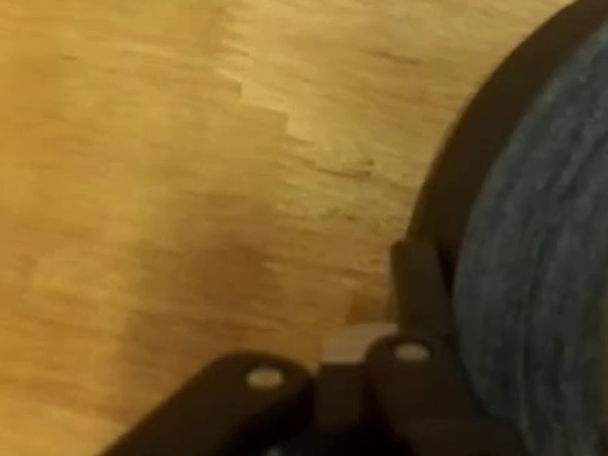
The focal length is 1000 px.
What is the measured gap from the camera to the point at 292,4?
19.6 cm

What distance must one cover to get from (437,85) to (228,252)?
0.055m

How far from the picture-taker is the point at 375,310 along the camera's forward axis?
0.206 metres

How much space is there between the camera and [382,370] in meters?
0.124

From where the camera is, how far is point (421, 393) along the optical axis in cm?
11.7

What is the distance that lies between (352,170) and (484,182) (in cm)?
6.7

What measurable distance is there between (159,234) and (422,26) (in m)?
0.068

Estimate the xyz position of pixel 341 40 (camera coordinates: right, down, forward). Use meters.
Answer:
(0.007, -0.037, 0.196)

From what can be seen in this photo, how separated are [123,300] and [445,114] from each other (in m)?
0.077

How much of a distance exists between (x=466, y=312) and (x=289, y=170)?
0.236 feet

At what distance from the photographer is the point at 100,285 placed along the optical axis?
21.3 cm

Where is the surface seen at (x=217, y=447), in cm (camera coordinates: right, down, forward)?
(-0.9, 2.3, 10.7)

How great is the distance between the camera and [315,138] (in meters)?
0.201

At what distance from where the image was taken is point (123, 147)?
0.206 m

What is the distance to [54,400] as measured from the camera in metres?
0.220

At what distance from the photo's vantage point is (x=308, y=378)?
0.123 meters

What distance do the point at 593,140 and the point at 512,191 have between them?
13 mm

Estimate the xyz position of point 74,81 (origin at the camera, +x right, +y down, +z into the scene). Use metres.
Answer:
(-0.046, -0.030, 0.204)
